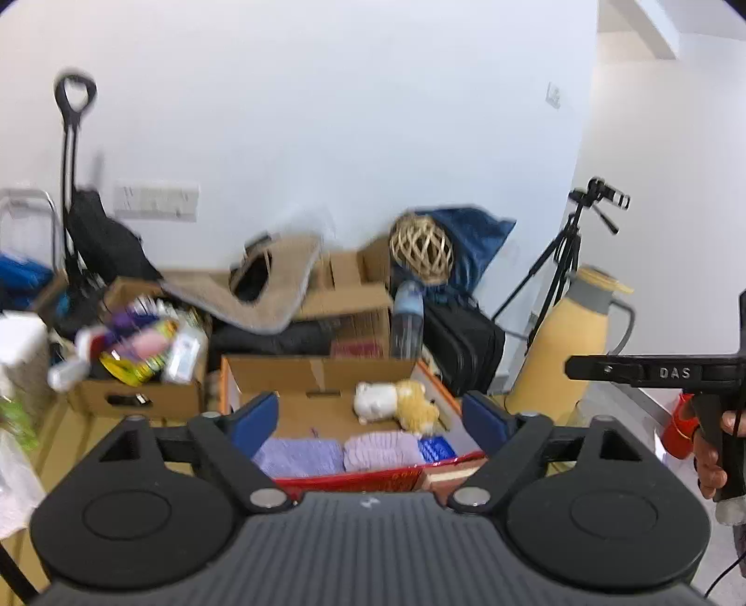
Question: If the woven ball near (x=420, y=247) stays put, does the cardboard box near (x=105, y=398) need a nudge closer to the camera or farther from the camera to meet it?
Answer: farther

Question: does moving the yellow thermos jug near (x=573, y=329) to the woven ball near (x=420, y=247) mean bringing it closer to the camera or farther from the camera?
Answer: farther

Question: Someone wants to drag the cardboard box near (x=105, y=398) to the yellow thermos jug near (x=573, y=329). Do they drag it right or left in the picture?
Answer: right

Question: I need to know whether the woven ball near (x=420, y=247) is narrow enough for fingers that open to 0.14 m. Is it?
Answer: no

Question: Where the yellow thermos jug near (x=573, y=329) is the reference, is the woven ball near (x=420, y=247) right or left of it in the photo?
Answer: left

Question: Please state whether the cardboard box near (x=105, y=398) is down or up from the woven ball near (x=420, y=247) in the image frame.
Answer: down

